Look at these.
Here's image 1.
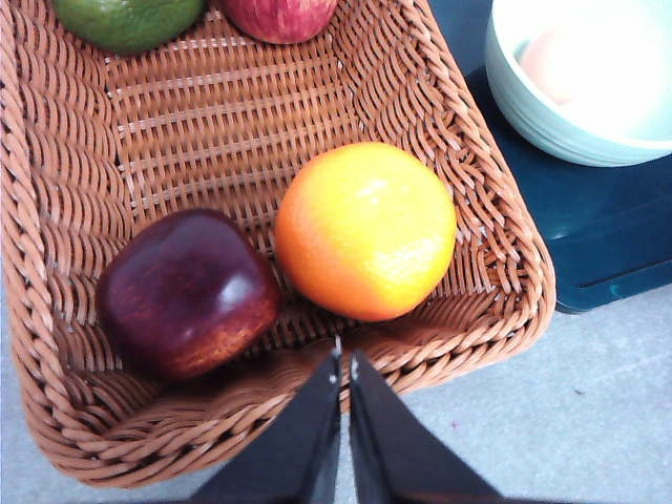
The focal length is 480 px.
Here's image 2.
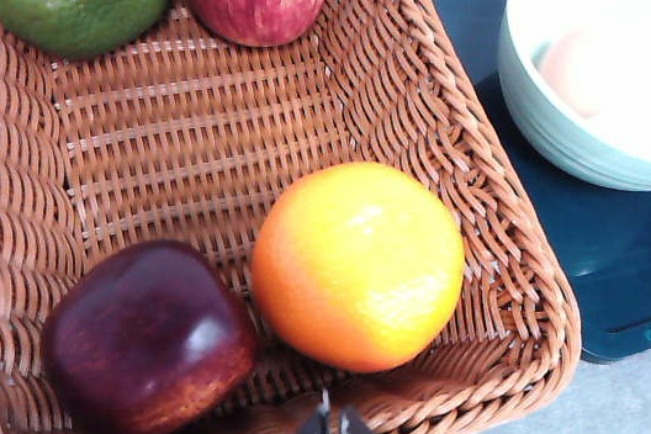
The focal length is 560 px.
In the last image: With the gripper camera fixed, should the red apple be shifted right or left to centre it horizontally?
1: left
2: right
2
